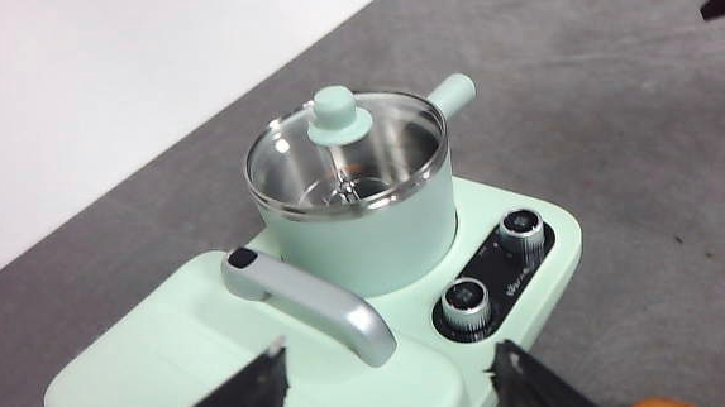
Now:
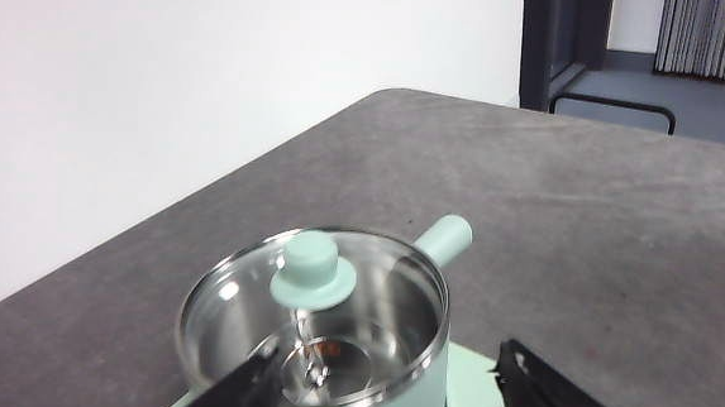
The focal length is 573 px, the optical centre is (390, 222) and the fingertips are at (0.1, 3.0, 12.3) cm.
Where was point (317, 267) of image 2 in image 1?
[339, 111]
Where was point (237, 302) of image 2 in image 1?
[290, 156]
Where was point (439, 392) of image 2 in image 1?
[447, 207]
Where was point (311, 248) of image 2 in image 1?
[334, 97]
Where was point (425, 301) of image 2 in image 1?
[430, 138]
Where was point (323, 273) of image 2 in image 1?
[344, 117]
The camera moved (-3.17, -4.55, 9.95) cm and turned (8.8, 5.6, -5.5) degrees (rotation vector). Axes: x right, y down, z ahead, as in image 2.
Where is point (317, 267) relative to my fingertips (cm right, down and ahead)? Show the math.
In image 1: (339, 111)
Lens distortion: small
Without the rotation = (339, 111) rotated by (-8.8, -5.6, 5.5) degrees = (290, 192)
Parallax in y = 192 - 267 = -75 px
Pixels from centre = 192 - 222 = -30 px
Depth = (focal length × move down - pixels from centre × move ahead) / parallax = (573 × (-4.55) - (-30) × 9.95) / (-75) = (-2607.15 - (-298.5)) / (-75) = -2308.65 / (-75) = 30.8 cm
Right of the camera = (x - centre x) × depth / focal length = (317 - 390) × 30.8 / 573 = -3.9 cm
Down from the camera = (y - centre y) × depth / focal length = (267 - 222) × 30.8 / 573 = 2.4 cm
From the fingertips = (right, down, depth) - fingertips = (-3.9, 2.4, 30.8) - (0.1, 3.0, 12.3) = (-4.0, -0.6, 18.5) cm
Is that point where the fingertips would close? no
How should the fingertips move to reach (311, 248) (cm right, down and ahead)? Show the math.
In image 1: (334, 97)
Lens distortion: small
Without the rotation = (334, 97) rotated by (-8.8, -5.6, 5.5) degrees = (287, 178)
Parallax in y = 178 - 248 = -70 px
Pixels from centre = 178 - 222 = -44 px
Depth = (focal length × move down - pixels from centre × move ahead) / parallax = (573 × (-4.55) - (-44) × 9.95) / (-70) = (-2607.15 - (-437.8)) / (-70) = -2169.35 / (-70) = 31.0 cm
Right of the camera = (x - centre x) × depth / focal length = (311 - 390) × 31.0 / 573 = -4.3 cm
Down from the camera = (y - centre y) × depth / focal length = (248 - 222) × 31.0 / 573 = 1.4 cm
From the fingertips = (right, down, depth) - fingertips = (-4.3, 1.4, 31.0) - (0.1, 3.0, 12.3) = (-4.4, -1.6, 18.7) cm
Is that point where the fingertips would close? no
